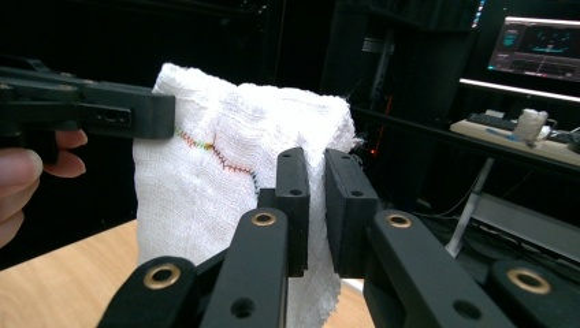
[request] Along the viewing direction, how far away is pixel 153,60? Use cm. Tell me briefly.
[reply] It's about 114.8 centimeters away.
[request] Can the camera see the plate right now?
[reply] no
[request] Can you tell me whether pixel 118,168 or pixel 92,299 is closer to the camera? Tell me briefly.
[reply] The nearer one is pixel 92,299.
